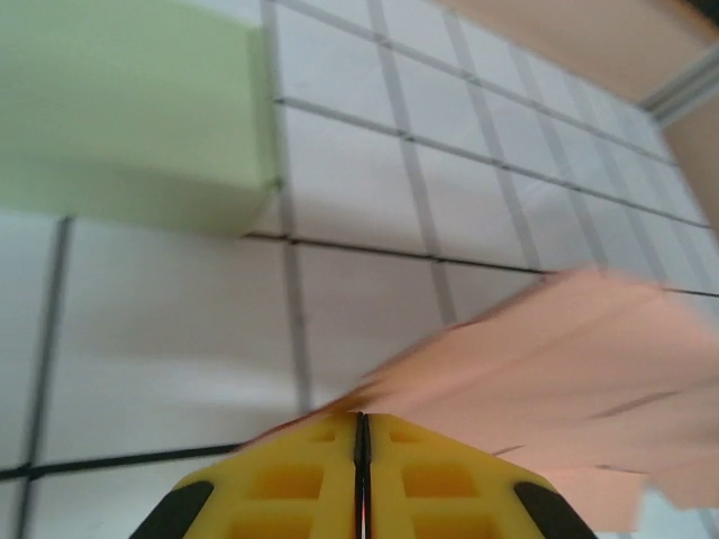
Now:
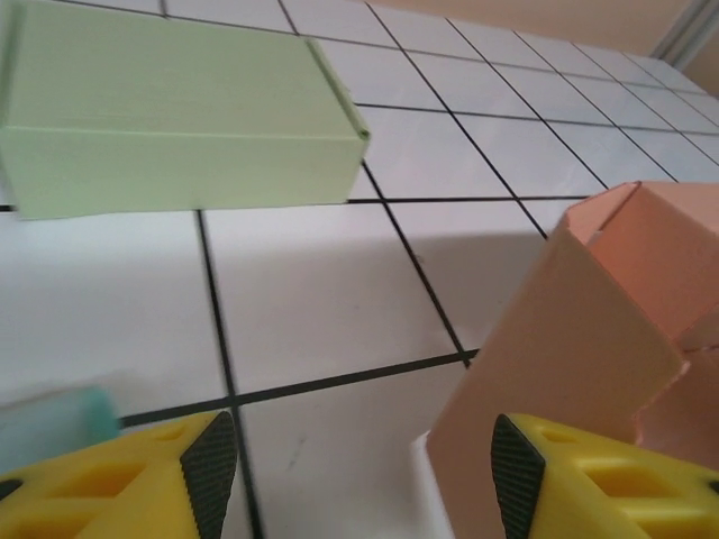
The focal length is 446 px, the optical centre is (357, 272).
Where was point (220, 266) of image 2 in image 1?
[68, 298]
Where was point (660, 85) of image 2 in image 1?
[628, 143]
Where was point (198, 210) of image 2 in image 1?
[66, 218]
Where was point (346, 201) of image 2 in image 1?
[243, 236]
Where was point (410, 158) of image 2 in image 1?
[335, 189]
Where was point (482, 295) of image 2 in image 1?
[351, 370]
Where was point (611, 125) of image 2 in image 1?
[559, 181]
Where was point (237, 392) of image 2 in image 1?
[39, 459]
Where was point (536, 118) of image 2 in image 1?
[488, 158]
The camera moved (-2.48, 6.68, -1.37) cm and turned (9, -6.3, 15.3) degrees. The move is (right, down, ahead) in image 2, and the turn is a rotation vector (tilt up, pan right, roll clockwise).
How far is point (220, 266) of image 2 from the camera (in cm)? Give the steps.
Match in image 1: (68, 298)
Lens distortion: small
Without the rotation = (68, 298) rotated by (-9, 6.3, -15.3) degrees = (150, 433)
Shift in y = 433 - 266 = 167 px
Pixels from centre = 433 - 272 = 161 px
Depth = (focal length * move down - pixels from centre * move ahead) / shift = (446 * 6.68 - 161 * (-1.37)) / 167 = (2979.28 - (-220.57)) / 167 = 3199.85 / 167 = 19.2 cm
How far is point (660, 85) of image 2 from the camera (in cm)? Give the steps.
Match in image 1: (628, 143)
Lens distortion: small
Without the rotation = (628, 143) rotated by (-9, 6.3, -15.3) degrees = (648, 135)
Shift in y = 135 - 85 = 50 px
Pixels from centre = 135 - 272 = -137 px
Depth = (focal length * move down - pixels from centre * move ahead) / shift = (446 * 6.68 - (-137) * (-1.37)) / 50 = (2979.28 - 187.69) / 50 = 2791.59 / 50 = 55.8 cm
